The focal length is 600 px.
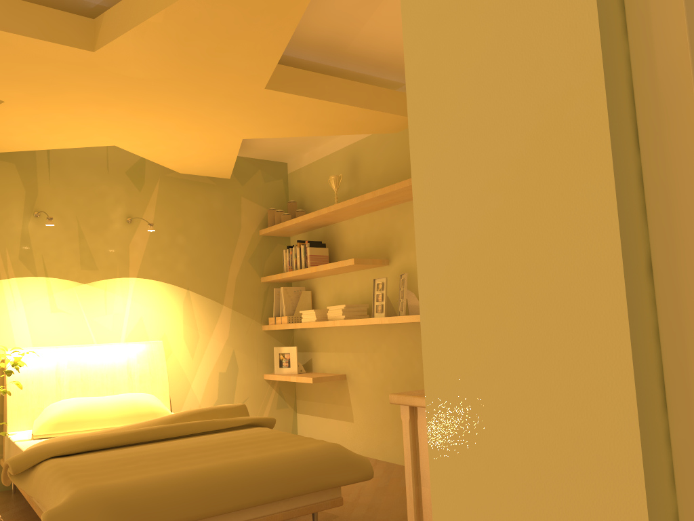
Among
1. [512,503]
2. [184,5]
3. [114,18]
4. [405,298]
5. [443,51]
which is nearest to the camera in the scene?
[512,503]

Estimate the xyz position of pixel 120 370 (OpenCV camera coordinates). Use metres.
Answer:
(-1.57, 0.76, 4.17)

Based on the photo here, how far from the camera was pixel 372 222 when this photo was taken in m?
4.31

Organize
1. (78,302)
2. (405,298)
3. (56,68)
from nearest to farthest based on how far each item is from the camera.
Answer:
(56,68)
(405,298)
(78,302)

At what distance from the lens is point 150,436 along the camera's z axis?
2.84 m

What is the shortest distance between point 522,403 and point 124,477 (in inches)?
71.6

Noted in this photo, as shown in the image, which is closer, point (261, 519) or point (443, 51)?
point (443, 51)

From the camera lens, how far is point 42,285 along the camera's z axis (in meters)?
4.08

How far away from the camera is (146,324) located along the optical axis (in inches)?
175

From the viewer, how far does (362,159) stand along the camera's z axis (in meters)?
4.42

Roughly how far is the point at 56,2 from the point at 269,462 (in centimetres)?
218

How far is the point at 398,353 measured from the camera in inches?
159

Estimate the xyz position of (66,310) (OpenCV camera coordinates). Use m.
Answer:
(-1.93, 0.34, 4.15)

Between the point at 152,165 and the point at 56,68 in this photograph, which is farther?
the point at 152,165

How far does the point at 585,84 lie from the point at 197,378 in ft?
14.1

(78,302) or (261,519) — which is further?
(78,302)

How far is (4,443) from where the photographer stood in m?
3.74

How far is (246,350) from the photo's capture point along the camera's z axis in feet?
16.0

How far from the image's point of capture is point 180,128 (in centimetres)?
360

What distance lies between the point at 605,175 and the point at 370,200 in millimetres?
3227

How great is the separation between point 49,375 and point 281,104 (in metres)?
2.33

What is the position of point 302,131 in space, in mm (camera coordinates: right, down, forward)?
(-277, -807, 3756)

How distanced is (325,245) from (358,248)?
0.33 metres
